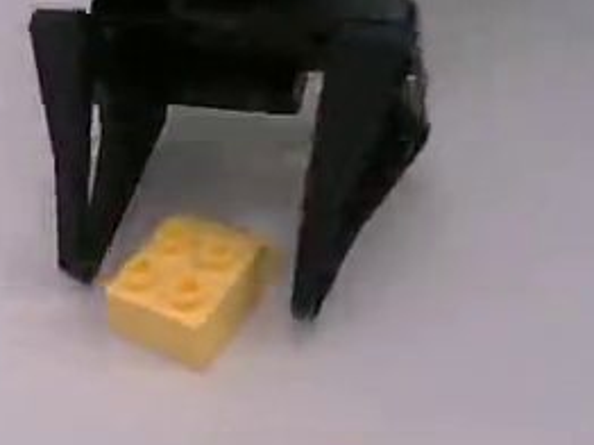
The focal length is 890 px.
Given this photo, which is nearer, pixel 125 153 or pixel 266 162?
pixel 125 153

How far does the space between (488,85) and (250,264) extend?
5.62 inches

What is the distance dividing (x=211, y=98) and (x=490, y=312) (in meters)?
0.11

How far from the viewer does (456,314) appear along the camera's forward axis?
0.865ft

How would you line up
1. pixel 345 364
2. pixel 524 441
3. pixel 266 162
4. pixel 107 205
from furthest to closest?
1. pixel 266 162
2. pixel 107 205
3. pixel 345 364
4. pixel 524 441

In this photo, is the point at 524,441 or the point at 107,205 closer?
the point at 524,441

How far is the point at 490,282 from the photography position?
0.27 meters

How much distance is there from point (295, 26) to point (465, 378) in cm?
10.8

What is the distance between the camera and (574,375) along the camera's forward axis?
0.25 metres

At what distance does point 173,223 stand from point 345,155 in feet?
0.20

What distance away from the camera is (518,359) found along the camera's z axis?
0.25 metres

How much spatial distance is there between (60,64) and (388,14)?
0.317 feet

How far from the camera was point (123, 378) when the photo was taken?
25.1 centimetres

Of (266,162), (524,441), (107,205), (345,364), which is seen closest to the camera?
(524,441)

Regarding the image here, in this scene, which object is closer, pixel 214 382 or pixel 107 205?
pixel 214 382

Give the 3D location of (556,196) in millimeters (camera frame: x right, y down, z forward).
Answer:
(87, -9, 300)

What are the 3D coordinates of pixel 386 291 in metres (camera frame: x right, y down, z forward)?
(0.027, 0.021, 0.272)

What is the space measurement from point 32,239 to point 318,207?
0.11 metres

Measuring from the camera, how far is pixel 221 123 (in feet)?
1.11

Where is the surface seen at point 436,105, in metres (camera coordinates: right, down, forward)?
(0.053, -0.045, 0.340)

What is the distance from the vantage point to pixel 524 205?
29.8cm

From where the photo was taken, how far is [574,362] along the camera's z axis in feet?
0.82

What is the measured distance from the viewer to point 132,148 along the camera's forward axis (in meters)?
0.29
